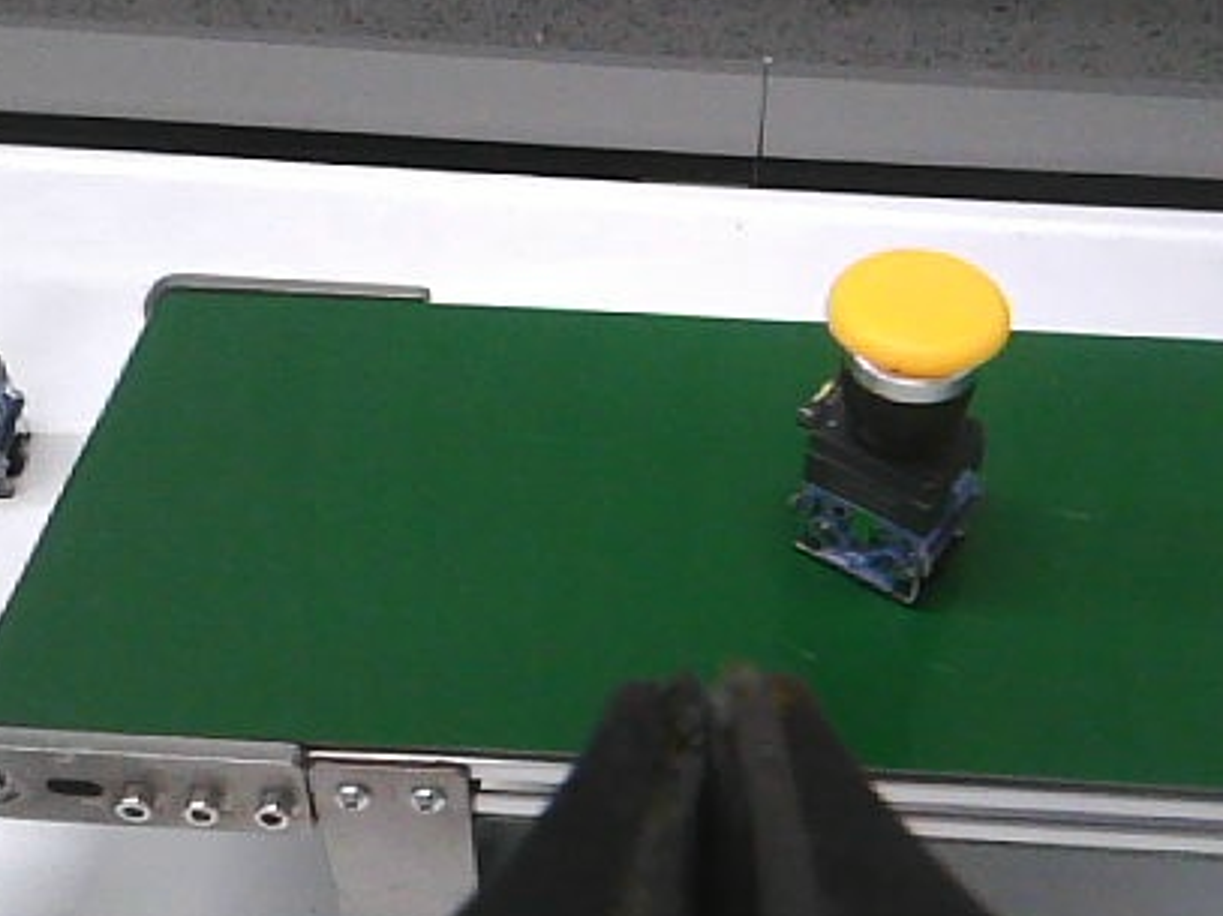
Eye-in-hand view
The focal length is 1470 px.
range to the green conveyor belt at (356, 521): 34 cm
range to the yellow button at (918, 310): 31 cm
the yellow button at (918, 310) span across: 4 cm
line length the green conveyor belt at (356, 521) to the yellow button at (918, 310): 14 cm
